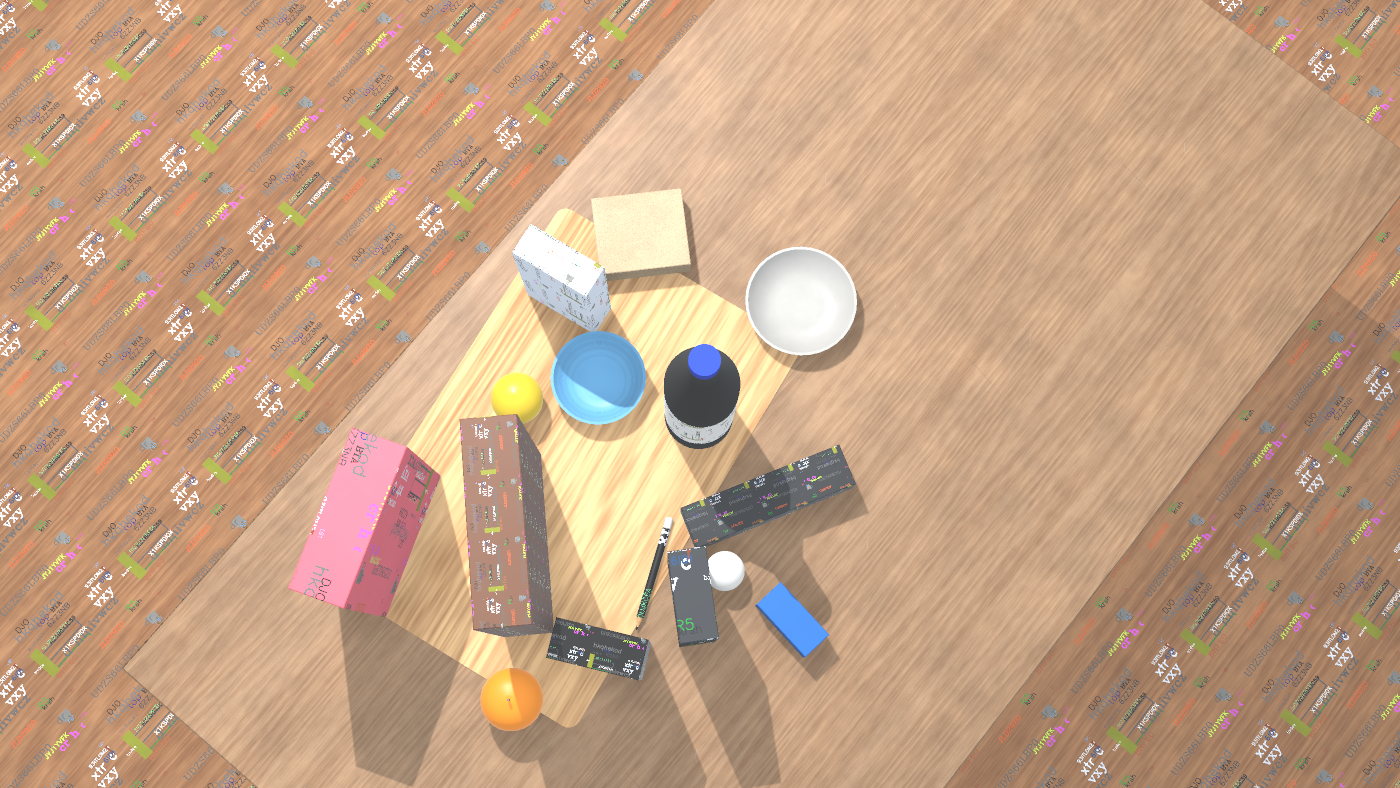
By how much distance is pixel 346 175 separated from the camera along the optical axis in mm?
2490

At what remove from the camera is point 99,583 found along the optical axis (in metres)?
2.363

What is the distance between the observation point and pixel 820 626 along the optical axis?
1613 millimetres

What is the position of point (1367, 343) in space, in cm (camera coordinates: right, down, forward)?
(108.3, -8.2, 247.0)

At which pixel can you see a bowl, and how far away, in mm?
[801, 301], 1707 mm

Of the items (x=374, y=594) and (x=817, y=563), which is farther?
(x=817, y=563)

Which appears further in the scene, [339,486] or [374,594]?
[374,594]

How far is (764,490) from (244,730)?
0.609 meters

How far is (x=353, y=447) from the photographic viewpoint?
1.454 metres

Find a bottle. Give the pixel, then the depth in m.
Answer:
(700,396), 1.459 m

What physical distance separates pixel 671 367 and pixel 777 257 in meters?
0.266

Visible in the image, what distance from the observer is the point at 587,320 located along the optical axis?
1.646 m

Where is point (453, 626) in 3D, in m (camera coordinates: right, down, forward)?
(-0.266, 0.250, 1.639)

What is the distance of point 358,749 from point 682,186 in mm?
713

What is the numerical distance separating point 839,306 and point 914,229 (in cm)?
12.8

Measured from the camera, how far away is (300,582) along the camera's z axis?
4.691ft

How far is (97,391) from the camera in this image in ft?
7.933

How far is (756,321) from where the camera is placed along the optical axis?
1688 millimetres

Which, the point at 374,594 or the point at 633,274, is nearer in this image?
the point at 374,594
